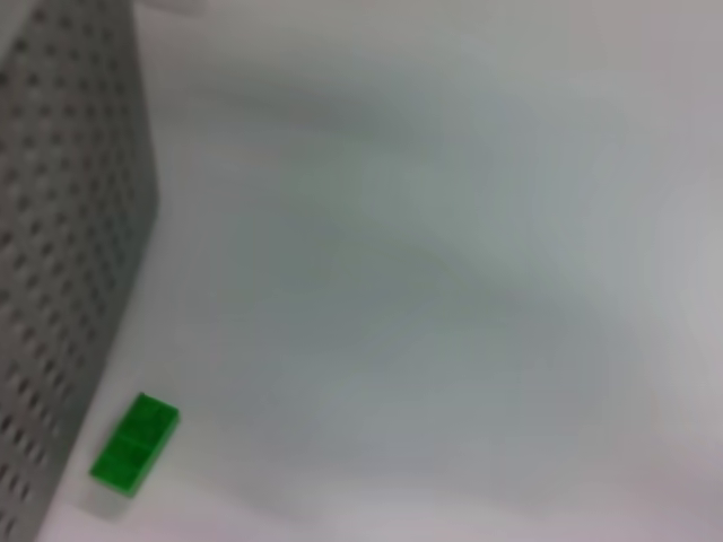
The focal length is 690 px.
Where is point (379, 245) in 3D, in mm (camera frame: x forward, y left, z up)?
(301, -11, 13)

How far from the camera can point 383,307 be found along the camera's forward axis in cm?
28.6

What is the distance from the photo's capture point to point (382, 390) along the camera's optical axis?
10.52 inches

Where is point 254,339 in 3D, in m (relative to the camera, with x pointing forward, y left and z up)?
(0.273, 0.039, -0.025)

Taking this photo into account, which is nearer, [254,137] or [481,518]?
[481,518]

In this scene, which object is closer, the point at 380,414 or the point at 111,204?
the point at 111,204

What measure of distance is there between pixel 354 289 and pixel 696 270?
0.16 metres

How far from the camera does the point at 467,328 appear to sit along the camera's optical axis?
285mm

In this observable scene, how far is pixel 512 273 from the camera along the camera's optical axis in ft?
0.99

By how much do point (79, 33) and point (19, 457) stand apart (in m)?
0.12

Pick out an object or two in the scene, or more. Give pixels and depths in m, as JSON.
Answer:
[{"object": "bin", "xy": [68, 215], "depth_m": 0.191}]

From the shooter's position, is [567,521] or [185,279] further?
[185,279]

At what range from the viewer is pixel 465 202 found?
31.8cm

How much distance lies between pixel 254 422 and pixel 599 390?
0.448 ft

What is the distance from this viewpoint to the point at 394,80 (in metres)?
0.35

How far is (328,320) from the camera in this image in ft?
0.92

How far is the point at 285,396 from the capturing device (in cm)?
26.2

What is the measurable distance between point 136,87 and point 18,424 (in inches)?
4.40
